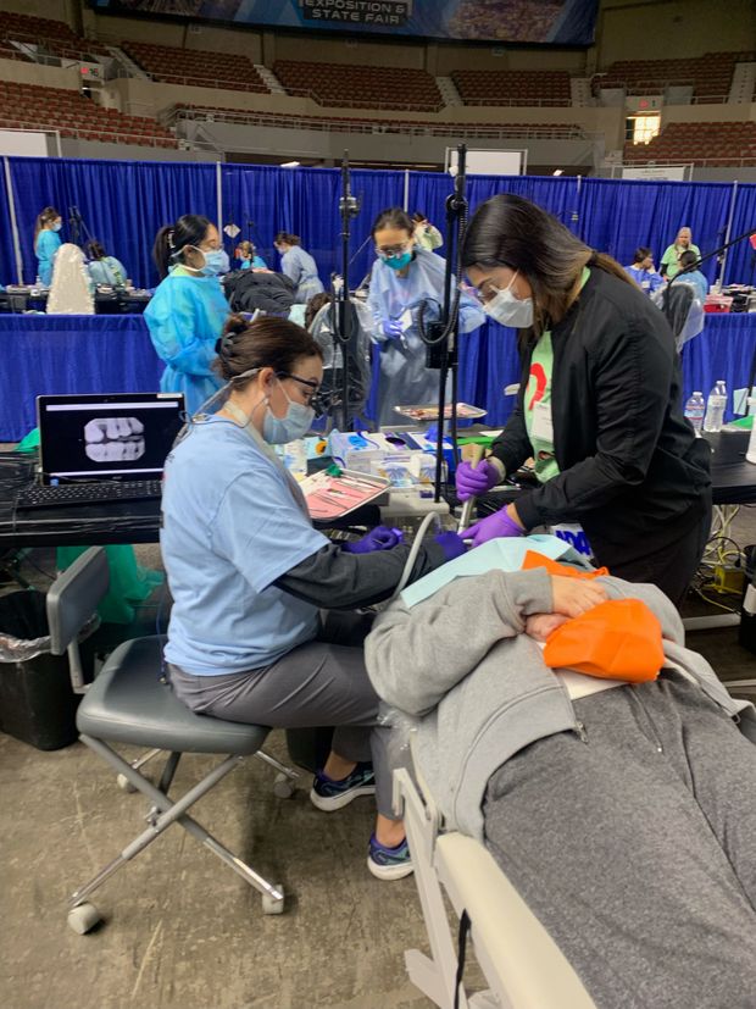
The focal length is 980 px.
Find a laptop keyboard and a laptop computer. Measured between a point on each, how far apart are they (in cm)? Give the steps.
Laptop keyboard: at (88, 493), depth ≈ 224.0 cm
Laptop computer: at (103, 447), depth ≈ 232.0 cm
Difference in the image plane ≈ 11.1 cm
Depth difference = 232.0 - 224.0 = 8.0 cm
Straight-line distance = √(difference in the image plane² + depth difference²) = √(11.1² + 8.0²) = 13.7 cm
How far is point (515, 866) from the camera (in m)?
1.246
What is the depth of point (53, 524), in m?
2.105
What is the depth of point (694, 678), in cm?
136.8
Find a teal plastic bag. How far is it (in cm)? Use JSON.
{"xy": [120, 581], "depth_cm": 269.3}
